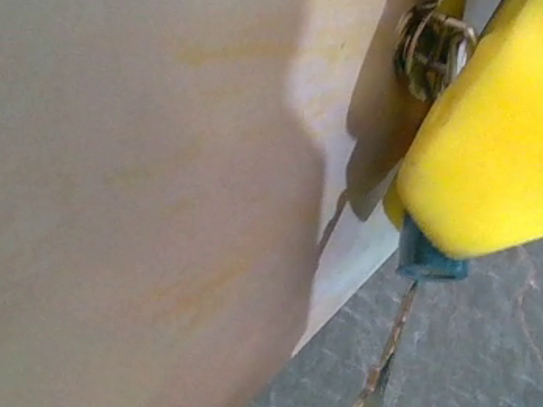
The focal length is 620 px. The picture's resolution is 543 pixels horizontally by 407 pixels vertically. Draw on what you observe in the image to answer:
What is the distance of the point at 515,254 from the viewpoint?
39.7 centimetres

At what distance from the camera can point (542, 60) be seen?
0.245 ft

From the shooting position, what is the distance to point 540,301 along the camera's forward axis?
1.260ft

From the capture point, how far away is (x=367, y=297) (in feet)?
0.971

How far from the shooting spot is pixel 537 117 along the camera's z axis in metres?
0.076

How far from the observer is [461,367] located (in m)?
0.307
